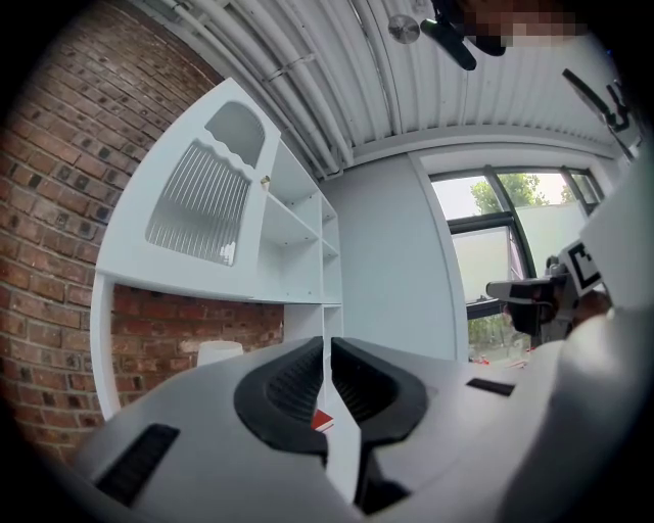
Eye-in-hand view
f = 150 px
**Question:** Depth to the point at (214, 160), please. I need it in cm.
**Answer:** The camera is 27.5cm from the point at (214, 160).

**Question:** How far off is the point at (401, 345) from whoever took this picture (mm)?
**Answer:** The camera is 1009mm from the point at (401, 345).

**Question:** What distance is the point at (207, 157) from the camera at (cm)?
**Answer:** It's about 25.9cm away.

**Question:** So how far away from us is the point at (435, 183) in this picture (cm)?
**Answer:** It's 153.9cm away.

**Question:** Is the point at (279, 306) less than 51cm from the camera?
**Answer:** Nope

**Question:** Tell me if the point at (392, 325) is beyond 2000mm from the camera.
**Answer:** Nope

